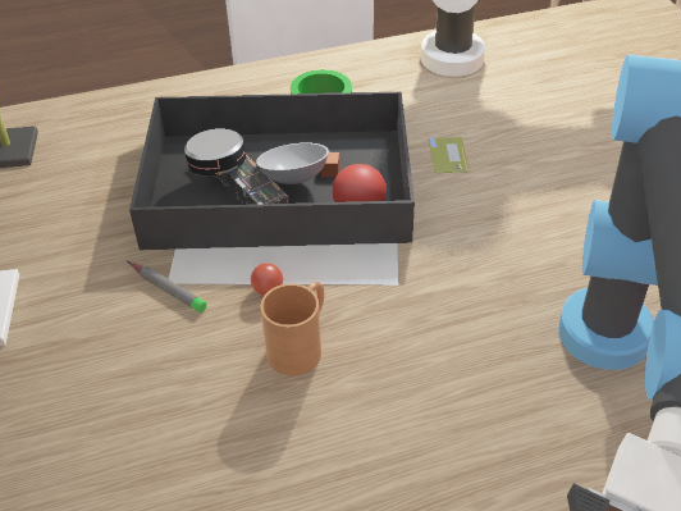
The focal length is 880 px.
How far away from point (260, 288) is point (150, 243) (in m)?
0.189

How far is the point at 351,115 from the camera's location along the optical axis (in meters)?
1.387

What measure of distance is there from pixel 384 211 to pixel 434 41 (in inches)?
18.98

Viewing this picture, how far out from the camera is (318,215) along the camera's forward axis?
119.1 cm

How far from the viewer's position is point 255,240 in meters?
1.221

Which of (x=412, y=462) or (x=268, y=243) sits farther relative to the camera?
(x=268, y=243)

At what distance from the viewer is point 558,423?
3.326 ft

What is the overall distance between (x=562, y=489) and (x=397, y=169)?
1.857 feet

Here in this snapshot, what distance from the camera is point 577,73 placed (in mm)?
1520

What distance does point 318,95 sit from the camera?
1.358 metres

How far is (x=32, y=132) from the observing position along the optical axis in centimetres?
140.3

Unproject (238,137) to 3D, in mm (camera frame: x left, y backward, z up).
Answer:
(147, -1273, 170)

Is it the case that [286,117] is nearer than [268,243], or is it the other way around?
[268,243]

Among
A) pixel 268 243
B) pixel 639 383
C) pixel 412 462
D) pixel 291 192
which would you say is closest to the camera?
pixel 412 462

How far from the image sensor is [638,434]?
1000 mm

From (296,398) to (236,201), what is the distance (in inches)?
14.37

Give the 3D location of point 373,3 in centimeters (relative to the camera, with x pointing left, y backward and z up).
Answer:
(-10.3, -277.2, 79.6)
